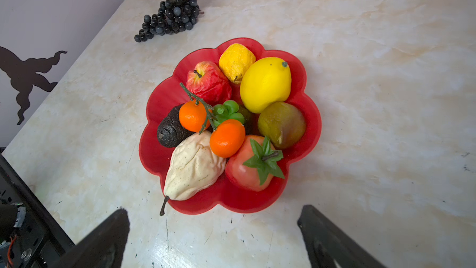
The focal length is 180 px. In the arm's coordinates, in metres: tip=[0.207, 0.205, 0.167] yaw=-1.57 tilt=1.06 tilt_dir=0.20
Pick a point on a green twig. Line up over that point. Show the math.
Green twig: at (209, 117)
Spot straight below the gripper: (258, 229)
Offset right in the picture ≈ -0.033 m
Offset up in the picture ≈ 0.106 m
Picture right, in the arm's axes = (cos(yaw), sin(yaw)) = (cos(-1.57), sin(-1.57)) = (0.001, -1.000)
Picture up, in the arm's axes = (-sin(yaw), cos(yaw)) = (1.000, 0.001)
Move = offset right × picture right + offset up × picture up = -0.033 × (0.001, -1.000) + 0.106 × (1.000, 0.001) = (0.106, 0.033) m
New position = tip + move = (0.207, 0.205) + (0.106, 0.033) = (0.313, 0.238) m
Length of the move = √(0.106² + 0.033²) = 0.111 m
Lined up already (within 0.02 m)? 0.111 ≥ 0.02, so no
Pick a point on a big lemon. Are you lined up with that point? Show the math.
Big lemon: at (266, 83)
Spot straight below the gripper: (258, 229)
Offset right in the picture ≈ 0.039 m
Offset up in the picture ≈ 0.139 m
Picture right, in the arm's axes = (cos(yaw), sin(yaw)) = (cos(-1.57), sin(-1.57)) = (0.001, -1.000)
Picture up, in the arm's axes = (-sin(yaw), cos(yaw)) = (1.000, 0.001)
Move = offset right × picture right + offset up × picture up = 0.039 × (0.001, -1.000) + 0.139 × (1.000, 0.001) = (0.139, -0.039) m
New position = tip + move = (0.207, 0.205) + (0.139, -0.039) = (0.346, 0.166) m
Length of the move = √(0.139² + (-0.039)²) = 0.144 m
Lined up (within 0.02 m)? 0.144 ≥ 0.02, so no
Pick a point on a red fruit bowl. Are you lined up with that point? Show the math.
Red fruit bowl: at (243, 201)
Spot straight below the gripper: (258, 229)
Offset right in the picture ≈ -0.006 m
Offset up in the picture ≈ 0.023 m
Picture right, in the arm's axes = (cos(yaw), sin(yaw)) = (cos(-1.57), sin(-1.57)) = (0.001, -1.000)
Picture up, in the arm's axes = (-sin(yaw), cos(yaw)) = (1.000, 0.001)
Move = offset right × picture right + offset up × picture up = -0.006 × (0.001, -1.000) + 0.023 × (1.000, 0.001) = (0.023, 0.006) m
New position = tip + move = (0.207, 0.205) + (0.023, 0.006) = (0.230, 0.211) m
Length of the move = √(0.023² + 0.006²) = 0.024 m
Lined up (within 0.02 m)? 0.024 ≥ 0.02, so no
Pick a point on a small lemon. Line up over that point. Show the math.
Small lemon: at (238, 57)
Spot straight below the gripper: (258, 229)
Offset right in the picture ≈ 0.006 m (measured in the arm's xy plane; from this camera angle, the point appears left of the landing spot)
Offset up in the picture ≈ 0.202 m
Picture right, in the arm's axes = (cos(yaw), sin(yaw)) = (cos(-1.57), sin(-1.57)) = (0.001, -1.000)
Picture up, in the arm's axes = (-sin(yaw), cos(yaw)) = (1.000, 0.001)
Move = offset right × picture right + offset up × picture up = 0.006 × (0.001, -1.000) + 0.202 × (1.000, 0.001) = (0.202, -0.006) m
New position = tip + move = (0.207, 0.205) + (0.202, -0.006) = (0.409, 0.199) m
Length of the move = √(0.202² + (-0.006)²) = 0.202 m
Lined up already (within 0.02 m)? 0.202 ≥ 0.02, so no
